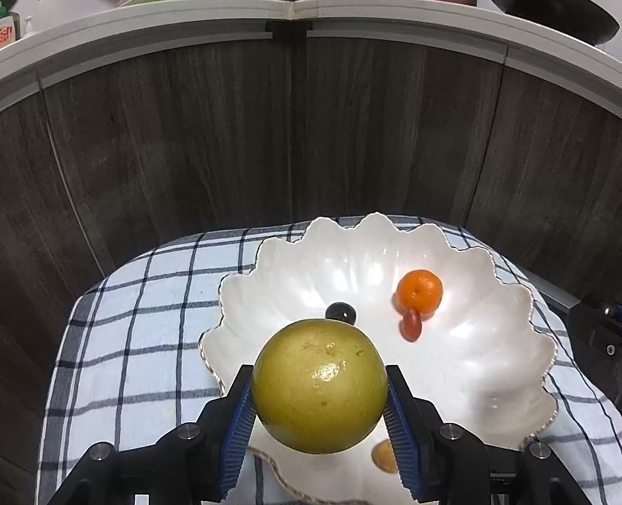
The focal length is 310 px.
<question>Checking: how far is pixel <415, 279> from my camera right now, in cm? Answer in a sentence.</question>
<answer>I'd estimate 28.5 centimeters.</answer>
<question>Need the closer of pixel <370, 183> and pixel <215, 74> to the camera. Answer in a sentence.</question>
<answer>It's pixel <215, 74>.</answer>
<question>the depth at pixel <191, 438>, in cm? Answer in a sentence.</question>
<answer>I'd say 6.4 centimeters.</answer>
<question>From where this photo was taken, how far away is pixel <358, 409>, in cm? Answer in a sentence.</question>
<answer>The camera is 8.1 centimeters from pixel <358, 409>.</answer>
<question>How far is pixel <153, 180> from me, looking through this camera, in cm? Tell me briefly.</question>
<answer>Around 42.4 centimeters.</answer>
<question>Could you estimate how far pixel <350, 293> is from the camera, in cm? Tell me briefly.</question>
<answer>Close to 31.9 centimeters.</answer>
